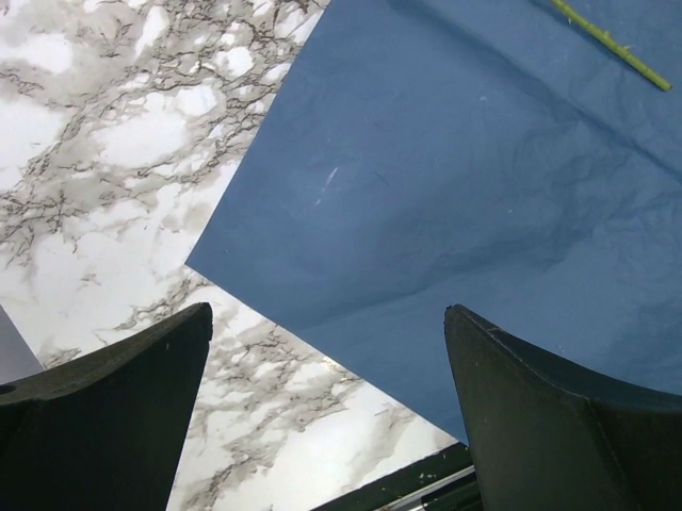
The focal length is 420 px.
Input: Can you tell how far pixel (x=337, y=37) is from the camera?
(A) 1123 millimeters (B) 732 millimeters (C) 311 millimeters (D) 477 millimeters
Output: (C) 311 millimeters
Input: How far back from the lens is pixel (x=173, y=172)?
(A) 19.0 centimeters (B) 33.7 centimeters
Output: (B) 33.7 centimeters
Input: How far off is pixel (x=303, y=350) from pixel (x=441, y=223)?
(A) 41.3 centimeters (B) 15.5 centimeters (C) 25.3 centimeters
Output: (B) 15.5 centimeters
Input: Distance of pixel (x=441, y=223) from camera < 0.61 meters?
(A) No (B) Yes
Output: (B) Yes
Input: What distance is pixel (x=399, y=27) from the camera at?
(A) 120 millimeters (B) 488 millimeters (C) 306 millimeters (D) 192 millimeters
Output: (C) 306 millimeters
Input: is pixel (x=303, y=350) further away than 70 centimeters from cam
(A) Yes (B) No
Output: (B) No
